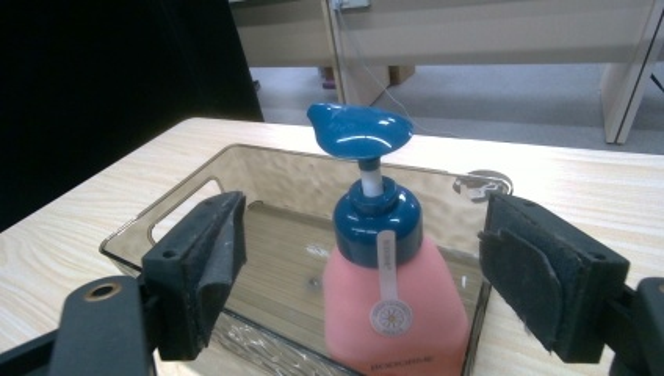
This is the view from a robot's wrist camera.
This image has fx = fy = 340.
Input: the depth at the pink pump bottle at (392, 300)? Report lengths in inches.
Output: Around 6 in.
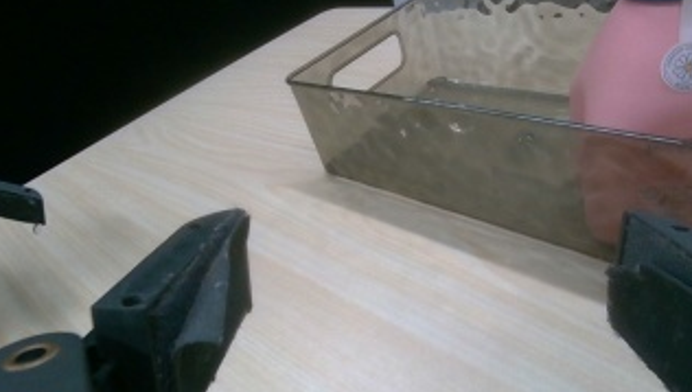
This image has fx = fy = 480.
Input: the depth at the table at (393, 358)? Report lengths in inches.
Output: Around 9 in.
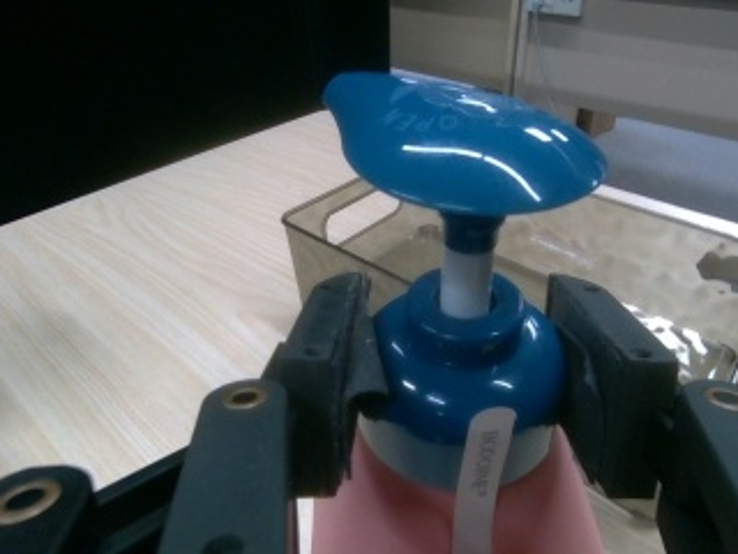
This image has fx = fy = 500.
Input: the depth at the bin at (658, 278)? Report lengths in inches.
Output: Around 13 in.
